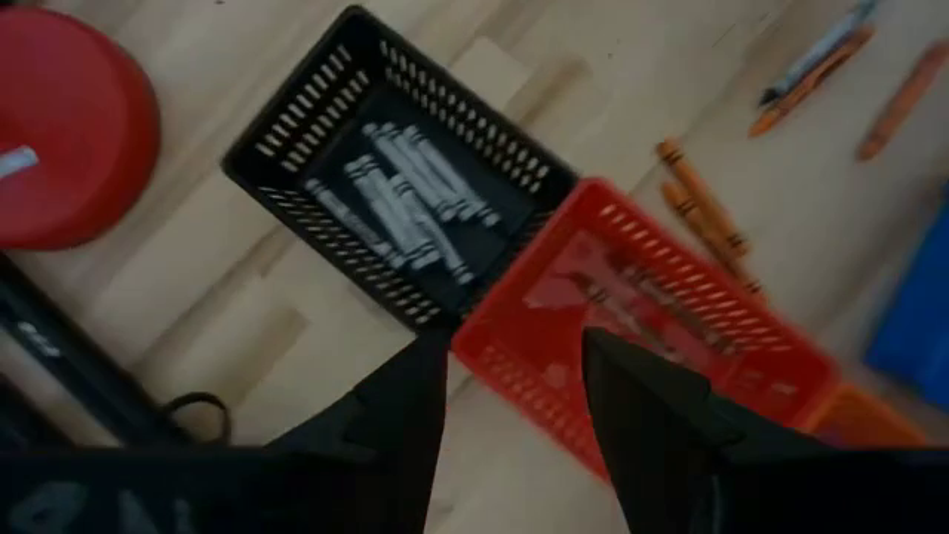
Q1. Would a small rightward step of the gripper, as seen by the wrist camera, shrink its side-to-side gap to the grey crayon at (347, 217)?
A1. No.

Q2. When adding a border on one side to centre the blue basket at (908, 355), which side is left without a border, right or left?
A2. Left.

